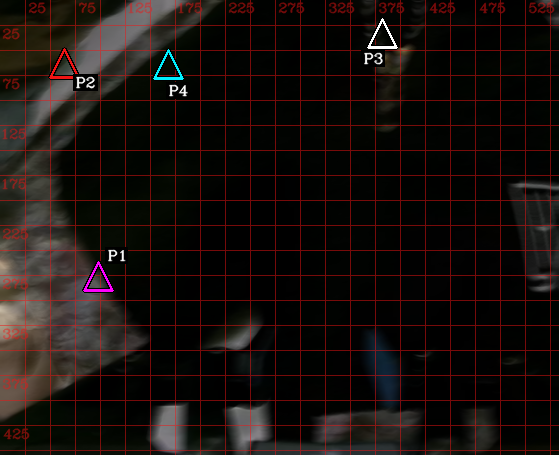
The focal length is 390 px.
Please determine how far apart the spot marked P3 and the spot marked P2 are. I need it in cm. Around 45 centimetres.
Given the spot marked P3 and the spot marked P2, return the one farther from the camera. The spot marked P2 is more distant.
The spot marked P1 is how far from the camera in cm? 29 centimetres from the camera.
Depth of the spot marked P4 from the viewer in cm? Depth: 40 centimetres.
